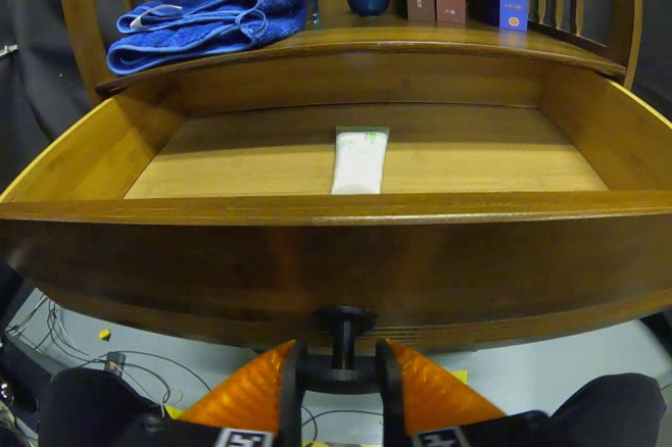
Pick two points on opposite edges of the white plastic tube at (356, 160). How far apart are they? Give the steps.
True size ~ 4.4 cm
Edge pixels: (334, 159), (384, 163)
Size in the image = sqrt((384 - 334)**2 + (163 - 159)**2) = 50 px
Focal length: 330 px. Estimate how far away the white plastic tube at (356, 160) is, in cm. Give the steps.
Distance from the camera = focal length * true size / size in the image = 330 * 4.4 / 50 = 29.0 cm
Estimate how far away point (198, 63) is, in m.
0.24
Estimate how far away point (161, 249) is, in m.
0.11
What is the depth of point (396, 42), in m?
0.22
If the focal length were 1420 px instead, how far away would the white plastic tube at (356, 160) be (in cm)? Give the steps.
Distance from the camera = focal length * true size / size in the image = 1420 * 4.4 / 50 = 125.0 cm
